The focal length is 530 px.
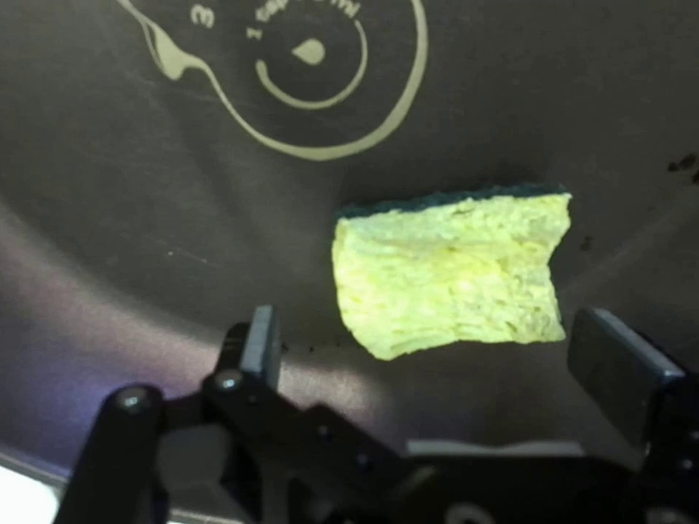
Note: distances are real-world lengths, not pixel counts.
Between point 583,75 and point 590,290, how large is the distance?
66mm

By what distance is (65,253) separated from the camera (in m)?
0.181

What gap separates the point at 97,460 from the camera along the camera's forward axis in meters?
0.088

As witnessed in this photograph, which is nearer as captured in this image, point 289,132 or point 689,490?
point 689,490

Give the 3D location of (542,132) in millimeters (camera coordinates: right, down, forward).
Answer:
(51, -35, 146)

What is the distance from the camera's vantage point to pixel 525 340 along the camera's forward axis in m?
0.156

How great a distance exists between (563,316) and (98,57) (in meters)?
0.157

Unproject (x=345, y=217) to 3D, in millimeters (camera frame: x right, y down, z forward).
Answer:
(-1, -13, 155)

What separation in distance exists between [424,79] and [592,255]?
75mm

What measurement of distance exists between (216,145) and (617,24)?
0.106 meters

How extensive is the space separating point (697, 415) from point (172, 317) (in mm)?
160

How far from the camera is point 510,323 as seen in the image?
154mm

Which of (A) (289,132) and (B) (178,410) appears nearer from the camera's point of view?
(B) (178,410)

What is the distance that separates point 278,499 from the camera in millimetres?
97

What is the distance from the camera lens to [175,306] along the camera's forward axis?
193mm

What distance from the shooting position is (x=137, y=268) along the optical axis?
184mm

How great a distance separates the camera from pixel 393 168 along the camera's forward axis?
0.155 metres

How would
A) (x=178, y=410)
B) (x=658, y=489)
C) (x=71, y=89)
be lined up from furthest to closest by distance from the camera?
(x=71, y=89) > (x=178, y=410) > (x=658, y=489)

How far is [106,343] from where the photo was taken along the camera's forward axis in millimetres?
189

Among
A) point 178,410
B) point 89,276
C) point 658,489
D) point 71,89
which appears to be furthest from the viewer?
point 89,276

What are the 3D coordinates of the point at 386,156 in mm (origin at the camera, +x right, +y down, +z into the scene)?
(10, -30, 153)

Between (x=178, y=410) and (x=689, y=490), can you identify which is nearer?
(x=689, y=490)

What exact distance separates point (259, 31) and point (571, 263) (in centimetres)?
11.4
